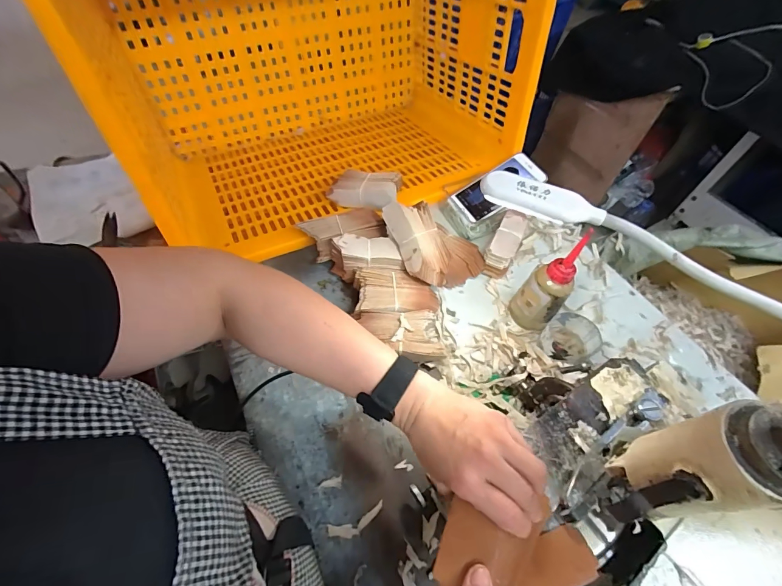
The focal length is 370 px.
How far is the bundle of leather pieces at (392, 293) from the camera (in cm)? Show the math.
Edge pixels: (357, 302), (439, 301)
Real span: about 12.1 cm
Span in the image = sqrt((439 - 357)^2 + (302 - 301)^2) = 82 px
Distance from the camera = focal length * real span / span in the image = 370 * 12.1 / 82 = 54.6 cm
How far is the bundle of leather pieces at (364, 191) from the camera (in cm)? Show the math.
Edge pixels: (327, 192), (396, 197)
Real span: about 12.0 cm
Span in the image = sqrt((396 - 327)^2 + (197 - 192)^2) = 69 px
Distance from the camera = focal length * real span / span in the image = 370 * 12.0 / 69 = 64.3 cm
